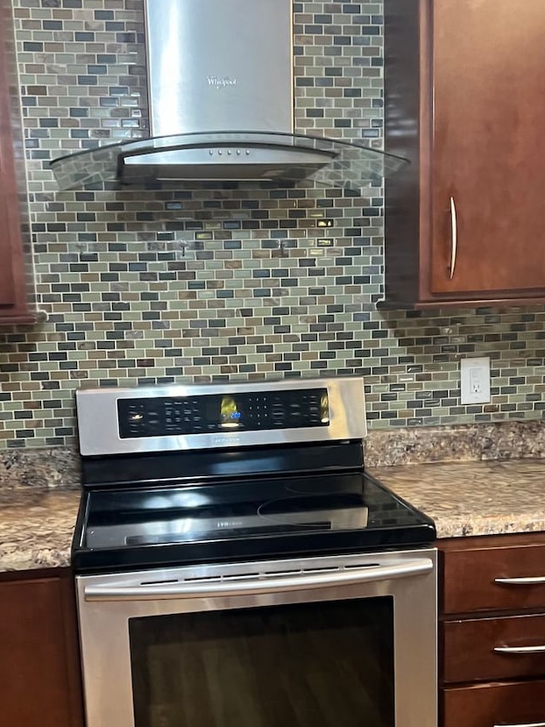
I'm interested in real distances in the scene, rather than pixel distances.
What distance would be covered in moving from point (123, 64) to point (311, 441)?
1.00 metres

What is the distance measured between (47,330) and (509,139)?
3.82 feet

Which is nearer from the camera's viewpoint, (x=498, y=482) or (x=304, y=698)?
(x=304, y=698)

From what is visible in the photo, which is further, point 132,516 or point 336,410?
point 336,410

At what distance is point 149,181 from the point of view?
2100 millimetres

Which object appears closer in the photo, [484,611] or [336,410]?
[484,611]

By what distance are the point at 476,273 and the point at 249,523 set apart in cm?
79

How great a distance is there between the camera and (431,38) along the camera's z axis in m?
1.95

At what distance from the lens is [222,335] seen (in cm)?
218

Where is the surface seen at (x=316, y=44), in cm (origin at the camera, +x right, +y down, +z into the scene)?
(11, -77, 218)

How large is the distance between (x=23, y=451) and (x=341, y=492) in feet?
2.59

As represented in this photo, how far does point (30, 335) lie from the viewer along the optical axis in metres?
2.09

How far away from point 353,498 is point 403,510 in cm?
17

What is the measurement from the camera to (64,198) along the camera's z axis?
2.09m

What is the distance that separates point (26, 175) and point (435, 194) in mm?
958

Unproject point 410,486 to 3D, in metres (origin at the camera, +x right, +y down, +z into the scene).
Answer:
(0.33, 0.29, 2.01)

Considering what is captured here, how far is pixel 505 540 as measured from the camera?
1726 millimetres

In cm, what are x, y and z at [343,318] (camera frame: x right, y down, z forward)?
(18, -11, 224)

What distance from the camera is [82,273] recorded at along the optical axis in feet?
6.92

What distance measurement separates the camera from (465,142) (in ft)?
6.46

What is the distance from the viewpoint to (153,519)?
5.84 feet
